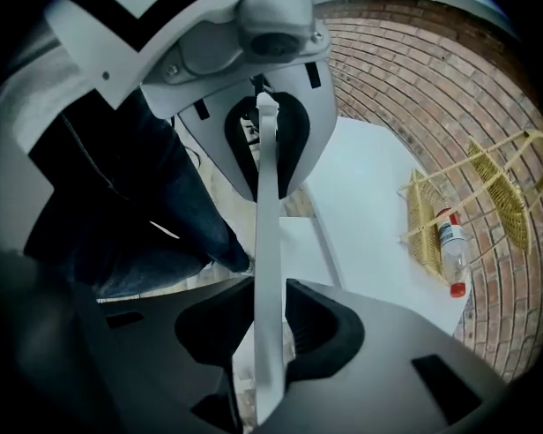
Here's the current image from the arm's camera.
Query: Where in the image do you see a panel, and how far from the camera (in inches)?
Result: (267,240), 3.9 inches
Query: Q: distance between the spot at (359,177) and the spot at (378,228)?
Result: 4.7 inches
